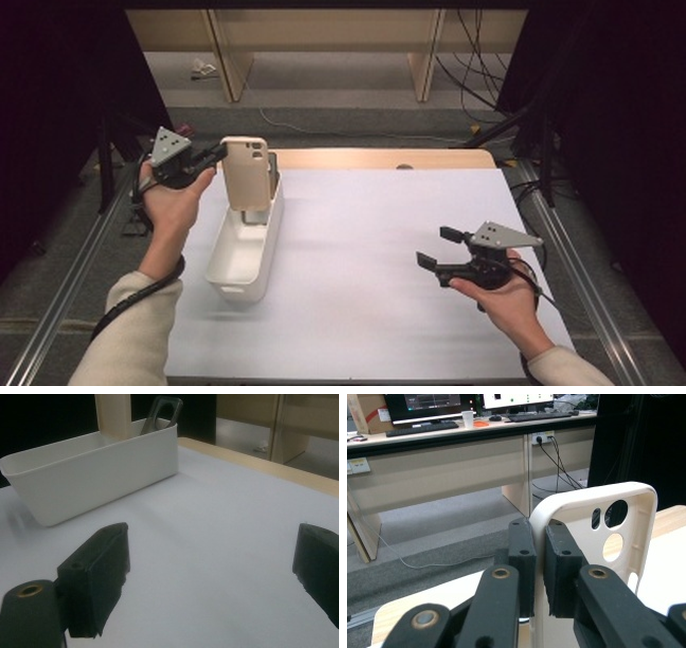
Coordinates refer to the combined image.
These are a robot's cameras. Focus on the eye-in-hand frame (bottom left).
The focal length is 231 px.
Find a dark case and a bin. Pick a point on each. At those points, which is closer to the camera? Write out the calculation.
Dark case: pixel (161, 411), depth ≈ 47.1 cm
Bin: pixel (93, 474), depth ≈ 35.0 cm
Compare the depths: 35.0 < 47.1
Closer to the camera: bin
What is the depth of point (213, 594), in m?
0.239
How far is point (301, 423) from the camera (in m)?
1.578
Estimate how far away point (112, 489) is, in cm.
38.3
